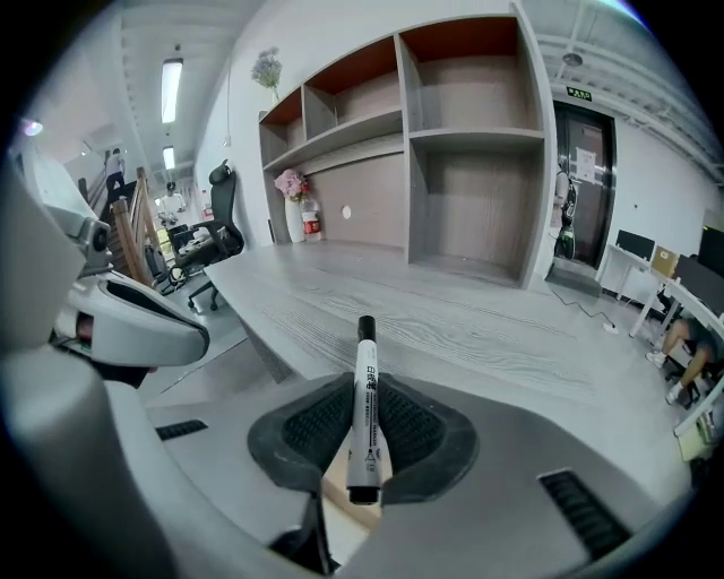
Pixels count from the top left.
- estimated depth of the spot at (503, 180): 27.8 cm
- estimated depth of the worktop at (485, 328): 18.1 cm
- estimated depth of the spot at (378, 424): 9.4 cm
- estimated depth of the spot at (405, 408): 7.8 cm
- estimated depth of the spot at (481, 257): 38.5 cm
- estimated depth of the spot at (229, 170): 109.0 cm
